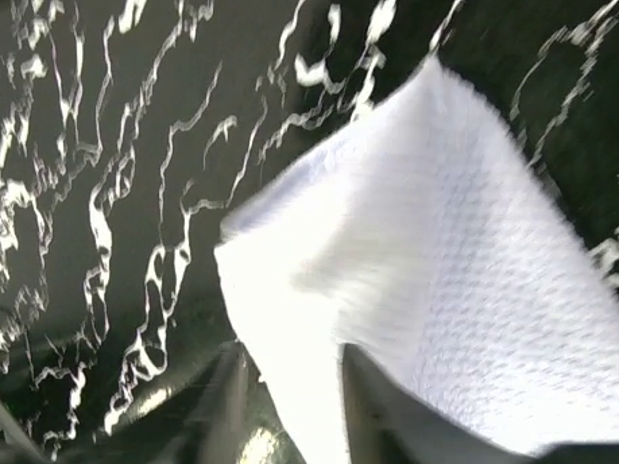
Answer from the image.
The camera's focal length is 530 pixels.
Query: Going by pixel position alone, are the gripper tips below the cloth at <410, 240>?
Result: Yes
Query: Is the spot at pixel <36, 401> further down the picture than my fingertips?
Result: Yes
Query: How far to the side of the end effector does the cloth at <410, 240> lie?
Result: Right by 4.2 centimetres
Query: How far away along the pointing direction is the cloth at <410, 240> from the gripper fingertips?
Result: 5.3 centimetres
